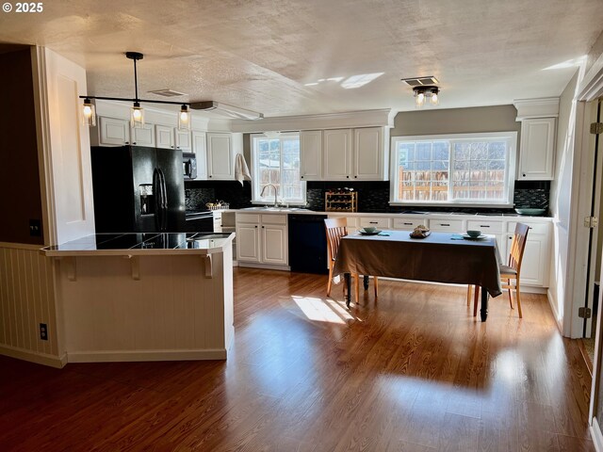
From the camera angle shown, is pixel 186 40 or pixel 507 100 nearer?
pixel 186 40

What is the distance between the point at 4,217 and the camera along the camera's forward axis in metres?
3.26

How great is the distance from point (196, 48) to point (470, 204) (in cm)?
418

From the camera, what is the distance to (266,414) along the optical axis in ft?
8.23

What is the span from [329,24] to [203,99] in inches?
108

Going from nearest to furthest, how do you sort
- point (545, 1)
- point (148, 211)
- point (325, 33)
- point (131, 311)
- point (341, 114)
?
point (545, 1)
point (325, 33)
point (131, 311)
point (148, 211)
point (341, 114)

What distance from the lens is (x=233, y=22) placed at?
8.18 feet

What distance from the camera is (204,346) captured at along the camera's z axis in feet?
10.8

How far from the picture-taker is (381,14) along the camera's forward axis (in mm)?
2402

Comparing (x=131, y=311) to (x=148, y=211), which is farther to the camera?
(x=148, y=211)

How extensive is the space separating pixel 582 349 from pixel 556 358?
33 centimetres

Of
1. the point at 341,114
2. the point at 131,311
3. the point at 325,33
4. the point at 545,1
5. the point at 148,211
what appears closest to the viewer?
the point at 545,1

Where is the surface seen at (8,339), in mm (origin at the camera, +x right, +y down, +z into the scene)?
(-2324, 899, 3385)

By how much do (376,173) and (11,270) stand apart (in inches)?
172

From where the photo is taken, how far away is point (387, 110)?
578cm

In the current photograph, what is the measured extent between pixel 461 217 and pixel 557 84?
5.81 ft

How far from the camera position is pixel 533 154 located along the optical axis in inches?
199

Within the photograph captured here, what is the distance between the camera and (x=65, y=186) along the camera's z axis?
3.22m

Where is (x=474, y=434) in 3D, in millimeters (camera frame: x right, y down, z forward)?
(931, 1123, 2301)

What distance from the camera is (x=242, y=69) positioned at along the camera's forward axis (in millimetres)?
3586

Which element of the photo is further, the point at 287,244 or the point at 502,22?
the point at 287,244

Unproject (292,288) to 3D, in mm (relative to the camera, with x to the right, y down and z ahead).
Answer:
(-112, 787, 5371)

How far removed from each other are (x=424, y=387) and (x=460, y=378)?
31 centimetres
